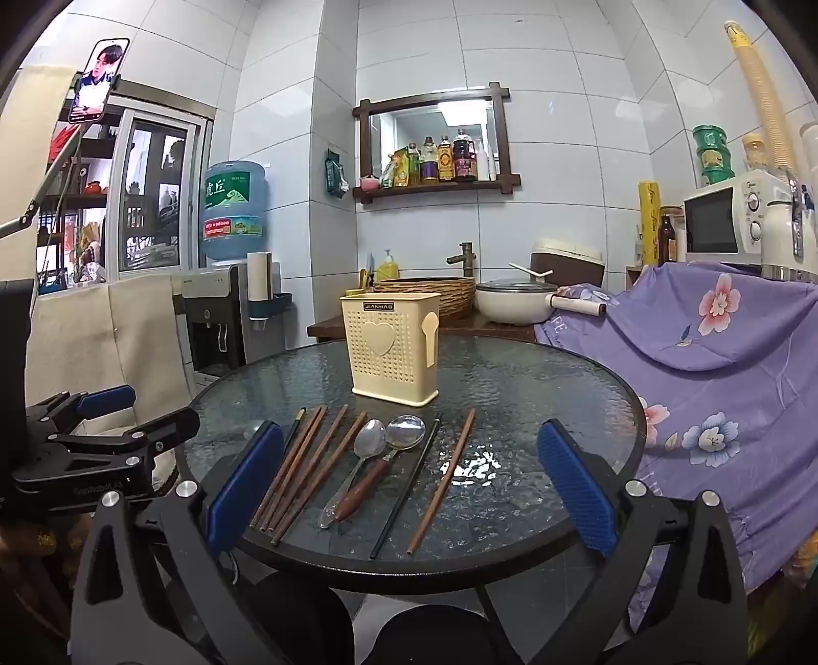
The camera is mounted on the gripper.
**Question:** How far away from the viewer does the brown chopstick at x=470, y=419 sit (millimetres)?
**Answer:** 387 millimetres

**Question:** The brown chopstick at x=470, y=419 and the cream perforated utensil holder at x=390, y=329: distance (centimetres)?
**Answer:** 16.3 centimetres

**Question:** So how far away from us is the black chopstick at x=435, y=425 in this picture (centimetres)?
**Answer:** 38.2 centimetres

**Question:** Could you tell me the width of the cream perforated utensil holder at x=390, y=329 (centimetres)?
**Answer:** 13.8 centimetres

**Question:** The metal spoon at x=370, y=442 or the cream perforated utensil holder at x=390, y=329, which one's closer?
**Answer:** the metal spoon

